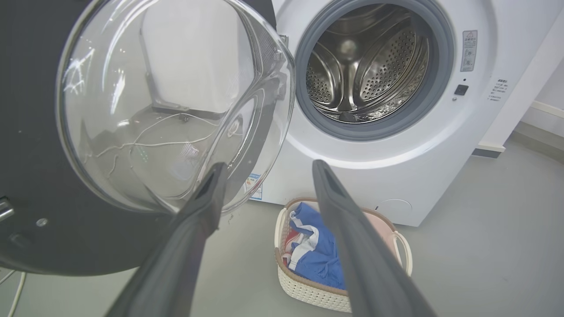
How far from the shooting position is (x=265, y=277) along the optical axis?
1.866 feet

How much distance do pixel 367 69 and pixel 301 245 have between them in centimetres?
68.0

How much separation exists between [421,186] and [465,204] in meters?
0.431

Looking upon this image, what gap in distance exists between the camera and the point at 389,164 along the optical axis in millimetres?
578

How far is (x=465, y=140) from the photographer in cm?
50.2

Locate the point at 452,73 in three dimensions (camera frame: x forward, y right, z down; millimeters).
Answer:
(447, 373, -169)

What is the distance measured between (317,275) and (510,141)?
1.638 m

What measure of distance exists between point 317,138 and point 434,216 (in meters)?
0.575

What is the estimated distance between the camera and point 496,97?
43.6 cm

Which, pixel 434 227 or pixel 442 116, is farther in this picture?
pixel 434 227

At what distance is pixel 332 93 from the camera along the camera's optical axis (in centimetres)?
88.1

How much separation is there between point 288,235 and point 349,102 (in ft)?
1.967

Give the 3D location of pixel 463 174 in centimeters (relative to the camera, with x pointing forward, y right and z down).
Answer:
(98.9, 87.4, 10.4)

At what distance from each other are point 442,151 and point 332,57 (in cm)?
49.6

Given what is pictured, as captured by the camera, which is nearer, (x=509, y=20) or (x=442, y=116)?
(x=509, y=20)

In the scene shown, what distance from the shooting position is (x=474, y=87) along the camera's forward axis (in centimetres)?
45.1

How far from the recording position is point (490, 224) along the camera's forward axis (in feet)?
2.488

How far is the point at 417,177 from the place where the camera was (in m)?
0.587

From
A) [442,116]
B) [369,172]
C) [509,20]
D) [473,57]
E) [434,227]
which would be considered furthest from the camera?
[434,227]

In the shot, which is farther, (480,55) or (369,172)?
(369,172)

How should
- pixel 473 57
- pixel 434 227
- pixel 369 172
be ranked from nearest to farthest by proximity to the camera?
pixel 473 57, pixel 369 172, pixel 434 227

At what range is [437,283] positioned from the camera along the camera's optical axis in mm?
581

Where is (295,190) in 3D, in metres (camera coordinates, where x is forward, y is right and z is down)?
(0.688, 0.052, 0.123)
